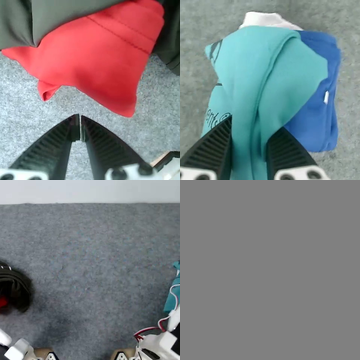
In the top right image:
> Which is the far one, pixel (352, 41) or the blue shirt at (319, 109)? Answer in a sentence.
Of pixel (352, 41) and the blue shirt at (319, 109), the more remote from the camera is pixel (352, 41).
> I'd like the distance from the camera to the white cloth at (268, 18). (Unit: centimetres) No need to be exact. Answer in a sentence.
The white cloth at (268, 18) lies at roughly 25 centimeters from the camera.
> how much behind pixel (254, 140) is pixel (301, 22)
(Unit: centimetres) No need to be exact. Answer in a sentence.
The depth gap between pixel (254, 140) and the farther pixel (301, 22) is 18 centimeters.
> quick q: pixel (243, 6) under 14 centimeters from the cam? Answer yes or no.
no
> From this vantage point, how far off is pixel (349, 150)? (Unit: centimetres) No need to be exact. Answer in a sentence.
Pixel (349, 150) lies at roughly 32 centimeters from the camera.
